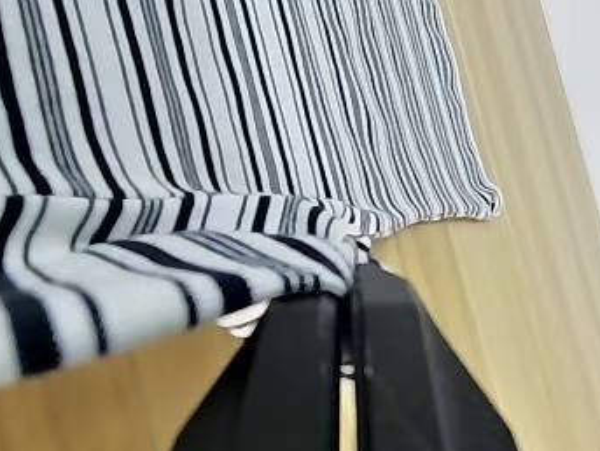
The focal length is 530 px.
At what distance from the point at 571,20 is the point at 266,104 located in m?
0.571

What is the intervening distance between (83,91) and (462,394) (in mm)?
123

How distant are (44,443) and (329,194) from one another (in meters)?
0.146

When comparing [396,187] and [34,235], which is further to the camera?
[396,187]

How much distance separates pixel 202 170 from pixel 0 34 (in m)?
0.066

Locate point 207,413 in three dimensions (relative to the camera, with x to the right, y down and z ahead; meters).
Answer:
(-0.012, 0.024, 0.066)

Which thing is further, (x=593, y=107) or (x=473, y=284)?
(x=593, y=107)

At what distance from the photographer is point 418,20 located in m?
0.349

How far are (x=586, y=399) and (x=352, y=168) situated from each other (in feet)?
1.128

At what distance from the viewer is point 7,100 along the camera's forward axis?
0.411 feet

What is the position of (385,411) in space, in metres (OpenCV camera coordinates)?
(0.010, 0.022, 0.063)

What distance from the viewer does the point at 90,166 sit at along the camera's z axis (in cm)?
13.8

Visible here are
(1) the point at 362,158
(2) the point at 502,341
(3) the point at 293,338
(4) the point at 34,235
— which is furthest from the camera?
(2) the point at 502,341

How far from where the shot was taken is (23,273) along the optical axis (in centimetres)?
10.7

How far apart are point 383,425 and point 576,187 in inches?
23.50

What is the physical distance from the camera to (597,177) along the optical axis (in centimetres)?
64.5

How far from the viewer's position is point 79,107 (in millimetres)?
140

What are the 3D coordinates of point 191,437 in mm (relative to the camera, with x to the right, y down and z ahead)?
(-13, 26, 64)

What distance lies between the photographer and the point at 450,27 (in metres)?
0.394

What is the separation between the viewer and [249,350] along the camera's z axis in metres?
0.074

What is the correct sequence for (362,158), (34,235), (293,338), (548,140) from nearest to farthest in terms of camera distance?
(293,338)
(34,235)
(362,158)
(548,140)

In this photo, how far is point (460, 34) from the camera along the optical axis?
40.8cm

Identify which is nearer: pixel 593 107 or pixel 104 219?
pixel 104 219
